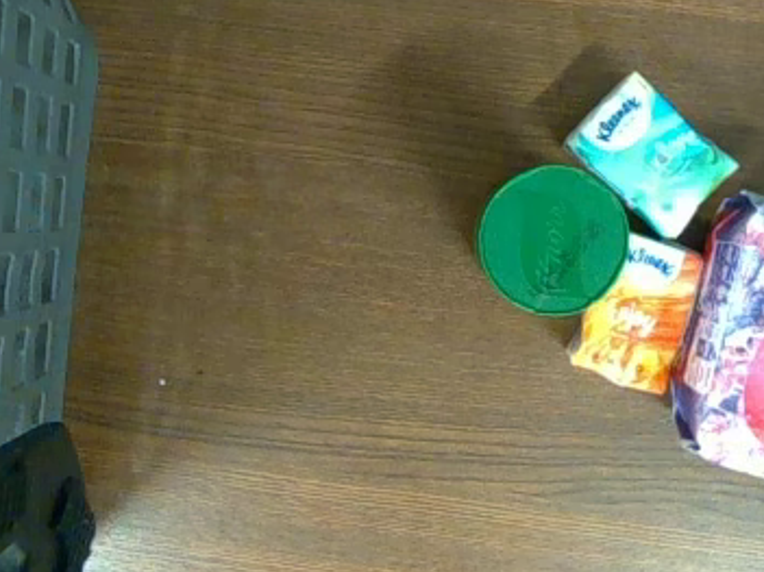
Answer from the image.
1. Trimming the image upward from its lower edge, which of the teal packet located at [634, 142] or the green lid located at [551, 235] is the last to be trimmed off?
the teal packet
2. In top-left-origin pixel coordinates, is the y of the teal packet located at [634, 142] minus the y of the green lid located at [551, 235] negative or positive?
negative
